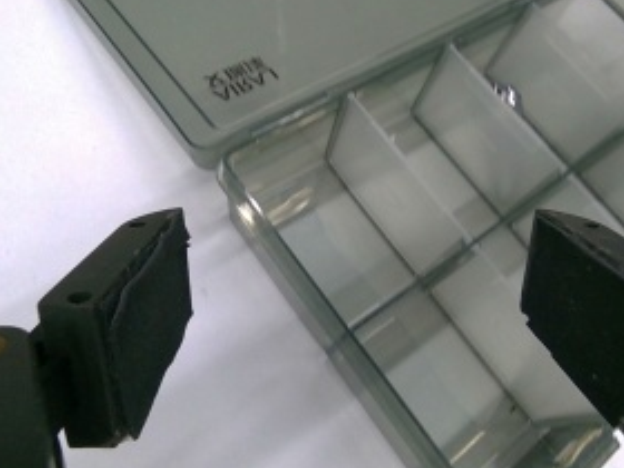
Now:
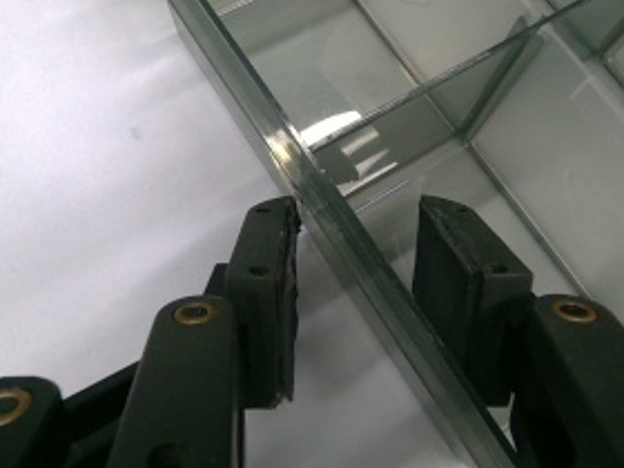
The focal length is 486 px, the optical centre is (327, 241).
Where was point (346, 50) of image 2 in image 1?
[343, 223]
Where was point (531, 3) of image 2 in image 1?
[462, 185]
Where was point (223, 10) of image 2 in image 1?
[258, 197]
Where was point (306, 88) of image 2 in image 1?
[318, 252]
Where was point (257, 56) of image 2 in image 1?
[283, 231]
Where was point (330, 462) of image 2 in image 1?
out of view
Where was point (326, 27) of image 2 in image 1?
[328, 207]
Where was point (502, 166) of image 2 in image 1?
[451, 306]
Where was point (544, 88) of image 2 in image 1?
[475, 274]
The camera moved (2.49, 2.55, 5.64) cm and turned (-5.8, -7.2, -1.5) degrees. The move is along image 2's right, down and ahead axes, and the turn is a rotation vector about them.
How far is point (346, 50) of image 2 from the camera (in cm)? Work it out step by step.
In image 1: (343, 223)
Lens distortion: small
Without the rotation = (343, 223) rotated by (5.8, 7.2, 1.5) degrees = (406, 174)
Shift in y = 174 - 50 = 124 px
Pixels from centre = 174 - 241 = -67 px
Depth = (focal length × move down - pixels from centre × move ahead) / shift = (486 × 2.55 - (-67) × 5.64) / 124 = (1239.3 - (-377.88)) / 124 = 1617.18 / 124 = 13.0 cm
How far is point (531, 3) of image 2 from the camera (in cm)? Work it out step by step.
In image 1: (462, 185)
Lens distortion: small
Without the rotation = (462, 185) rotated by (5.8, 7.2, 1.5) degrees = (536, 135)
Shift in y = 135 - 3 = 132 px
Pixels from centre = 135 - 241 = -106 px
Depth = (focal length × move down - pixels from centre × move ahead) / shift = (486 × 2.55 - (-106) × 5.64) / 132 = (1239.3 - (-597.84)) / 132 = 1837.14 / 132 = 13.9 cm
